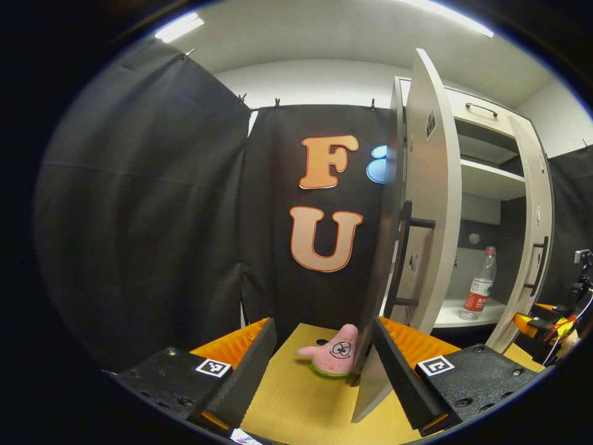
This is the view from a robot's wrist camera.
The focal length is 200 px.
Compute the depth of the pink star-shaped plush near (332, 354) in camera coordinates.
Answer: 436 mm
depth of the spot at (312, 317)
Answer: 797 mm
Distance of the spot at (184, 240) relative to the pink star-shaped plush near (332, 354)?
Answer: 605 mm
